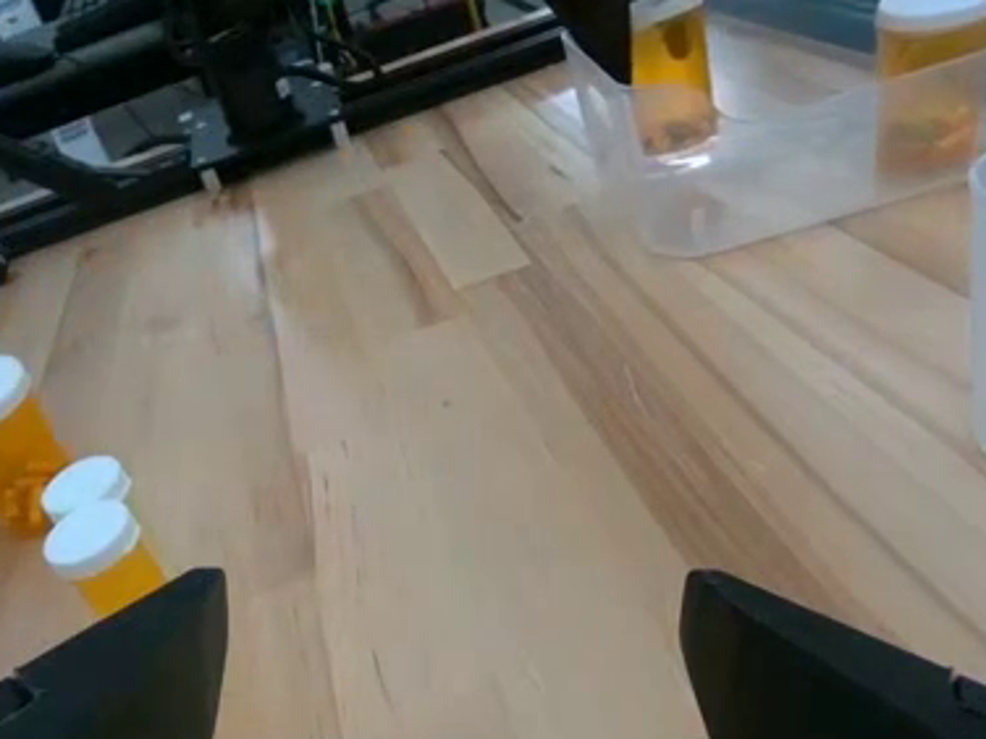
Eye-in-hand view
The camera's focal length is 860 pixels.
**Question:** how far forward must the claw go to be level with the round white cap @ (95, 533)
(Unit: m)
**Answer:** 0.123

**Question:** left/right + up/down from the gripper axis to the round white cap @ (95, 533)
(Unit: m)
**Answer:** 0.094 to the left, 0.050 down

